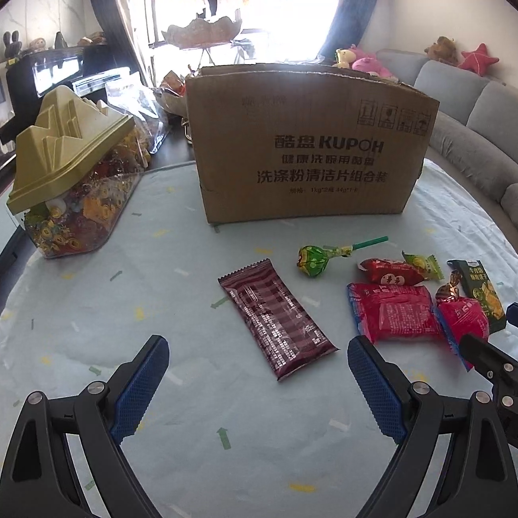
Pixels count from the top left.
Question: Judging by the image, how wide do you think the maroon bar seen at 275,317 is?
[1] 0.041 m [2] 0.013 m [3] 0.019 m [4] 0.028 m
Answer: [1] 0.041 m

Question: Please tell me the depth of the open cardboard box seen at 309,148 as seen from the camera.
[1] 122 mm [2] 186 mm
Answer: [2] 186 mm

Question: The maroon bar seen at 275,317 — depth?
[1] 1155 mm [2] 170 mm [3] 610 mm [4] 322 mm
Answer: [2] 170 mm

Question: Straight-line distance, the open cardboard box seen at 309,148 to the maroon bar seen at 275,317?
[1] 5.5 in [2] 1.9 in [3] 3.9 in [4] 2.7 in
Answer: [1] 5.5 in

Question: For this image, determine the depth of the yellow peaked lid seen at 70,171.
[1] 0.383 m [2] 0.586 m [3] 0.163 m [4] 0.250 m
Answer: [3] 0.163 m

